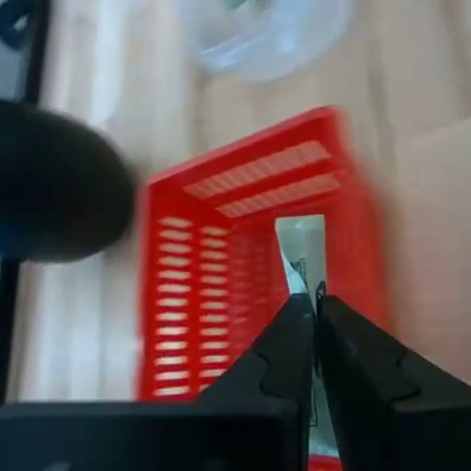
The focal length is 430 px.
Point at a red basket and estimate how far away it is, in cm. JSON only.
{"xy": [283, 174], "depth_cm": 19.8}
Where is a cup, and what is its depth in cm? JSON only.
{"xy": [30, 195], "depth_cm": 24.2}
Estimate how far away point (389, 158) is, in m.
0.203
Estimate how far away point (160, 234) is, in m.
0.213
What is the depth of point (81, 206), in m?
0.265
